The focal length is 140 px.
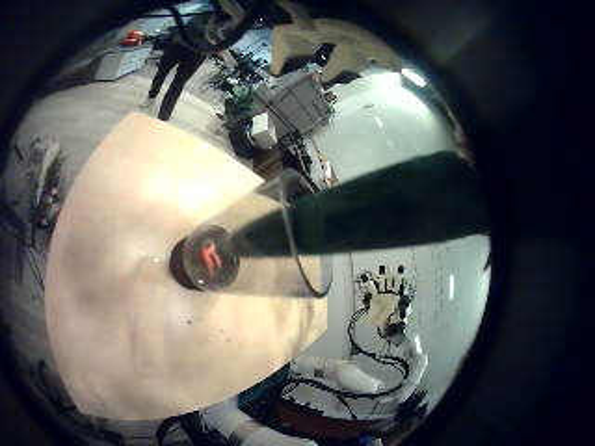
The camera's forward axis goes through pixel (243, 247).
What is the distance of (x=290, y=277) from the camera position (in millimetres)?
80

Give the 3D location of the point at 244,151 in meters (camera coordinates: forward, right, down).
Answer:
(1.573, 0.026, -1.239)

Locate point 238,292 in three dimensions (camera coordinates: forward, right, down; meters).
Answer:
(0.134, -0.004, 0.045)

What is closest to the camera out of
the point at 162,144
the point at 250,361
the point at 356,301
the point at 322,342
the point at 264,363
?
the point at 162,144

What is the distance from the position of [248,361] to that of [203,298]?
233 millimetres

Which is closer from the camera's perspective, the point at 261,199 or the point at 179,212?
the point at 261,199

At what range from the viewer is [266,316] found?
1.320 ft

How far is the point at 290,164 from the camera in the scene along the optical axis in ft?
4.50

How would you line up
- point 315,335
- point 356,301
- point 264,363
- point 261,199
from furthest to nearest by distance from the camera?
point 356,301
point 315,335
point 264,363
point 261,199

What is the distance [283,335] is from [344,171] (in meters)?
1.76

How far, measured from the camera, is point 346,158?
121.6 cm

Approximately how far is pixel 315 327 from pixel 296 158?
161.2 centimetres

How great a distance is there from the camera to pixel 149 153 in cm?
24.7

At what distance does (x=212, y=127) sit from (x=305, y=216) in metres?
2.15

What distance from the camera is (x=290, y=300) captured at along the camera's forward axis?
513 mm

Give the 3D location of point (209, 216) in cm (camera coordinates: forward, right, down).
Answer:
(33.6, -8.3, -7.7)

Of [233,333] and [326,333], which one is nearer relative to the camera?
[233,333]

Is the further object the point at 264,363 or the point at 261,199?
the point at 264,363

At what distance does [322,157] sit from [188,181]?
1.77 metres

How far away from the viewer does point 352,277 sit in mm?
1061

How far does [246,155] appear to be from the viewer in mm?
1681

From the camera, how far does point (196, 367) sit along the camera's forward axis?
0.23 metres

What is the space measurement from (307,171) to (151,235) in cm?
162.6
